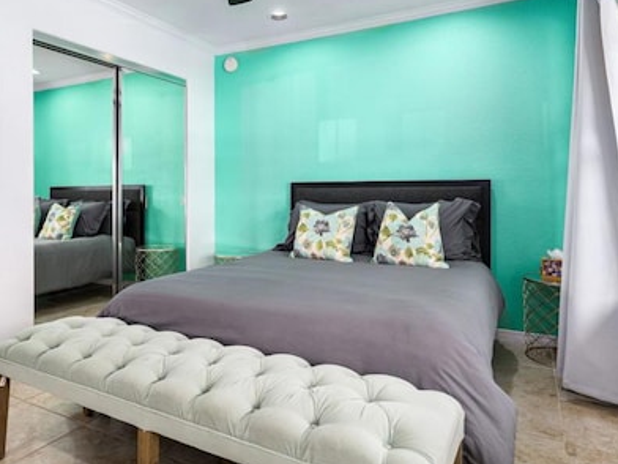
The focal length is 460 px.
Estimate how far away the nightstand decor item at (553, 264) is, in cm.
300.7
